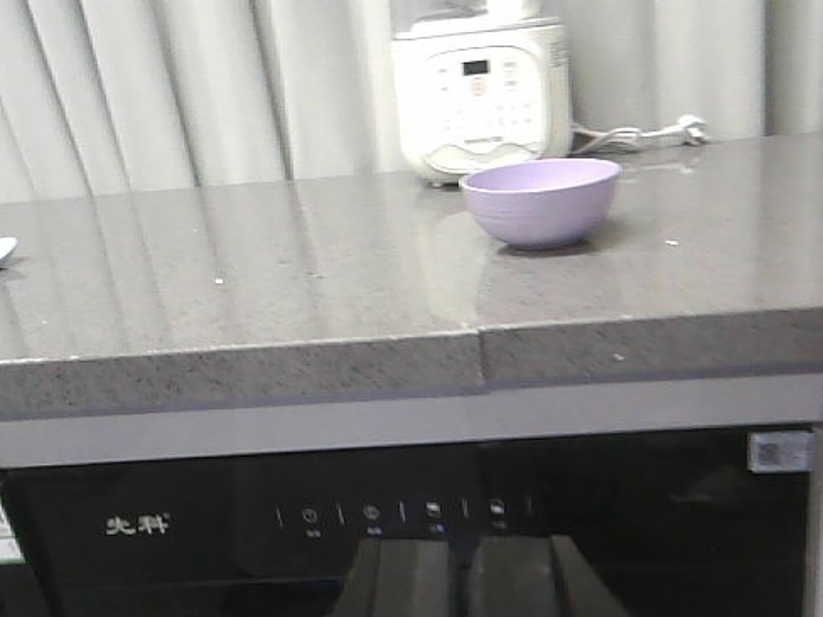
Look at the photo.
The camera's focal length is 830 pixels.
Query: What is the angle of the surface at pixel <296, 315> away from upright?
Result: 90 deg.
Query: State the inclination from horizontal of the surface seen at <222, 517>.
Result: 89 deg.
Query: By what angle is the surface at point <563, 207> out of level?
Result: 73 deg.
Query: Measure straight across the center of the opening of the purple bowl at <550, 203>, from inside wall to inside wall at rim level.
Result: 12.3cm.
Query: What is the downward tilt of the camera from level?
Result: 19 deg.
